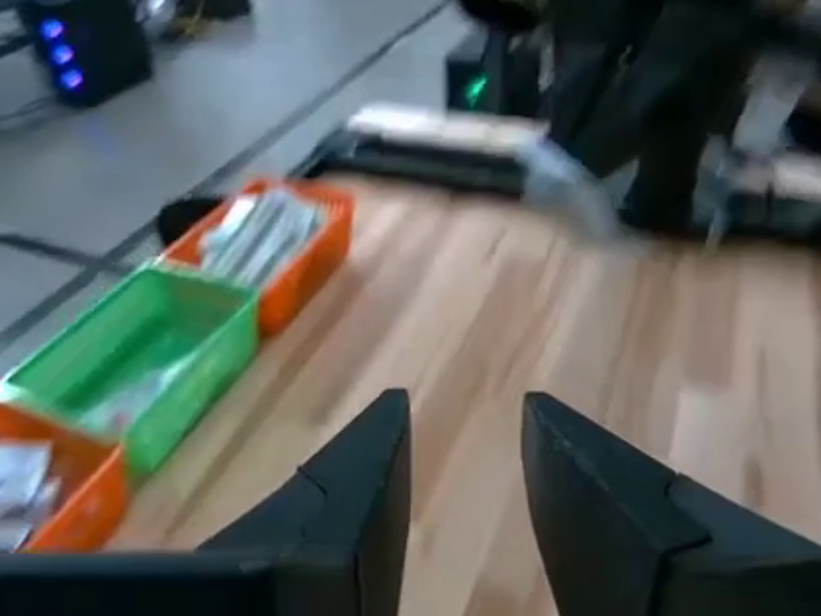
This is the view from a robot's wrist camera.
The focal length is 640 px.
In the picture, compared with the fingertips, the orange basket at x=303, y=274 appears higher.
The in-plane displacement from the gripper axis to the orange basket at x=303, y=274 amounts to 102 millimeters to the left and 90 millimeters down.
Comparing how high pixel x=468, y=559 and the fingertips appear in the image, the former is lower.
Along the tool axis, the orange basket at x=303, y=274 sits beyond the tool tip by 403 millimeters.
